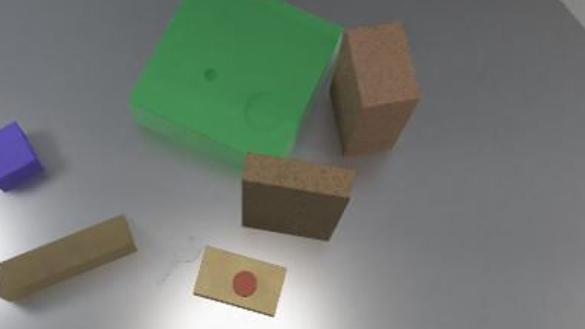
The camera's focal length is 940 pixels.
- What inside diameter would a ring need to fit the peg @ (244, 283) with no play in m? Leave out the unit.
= 0.022
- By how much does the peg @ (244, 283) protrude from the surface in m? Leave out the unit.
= 0.010
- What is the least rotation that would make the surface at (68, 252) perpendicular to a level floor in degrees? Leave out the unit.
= 40
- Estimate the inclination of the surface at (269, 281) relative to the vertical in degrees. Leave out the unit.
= 90
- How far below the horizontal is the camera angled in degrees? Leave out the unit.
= 75
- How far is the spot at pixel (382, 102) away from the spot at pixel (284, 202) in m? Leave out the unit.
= 0.115
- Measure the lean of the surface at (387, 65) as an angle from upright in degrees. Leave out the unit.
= 90
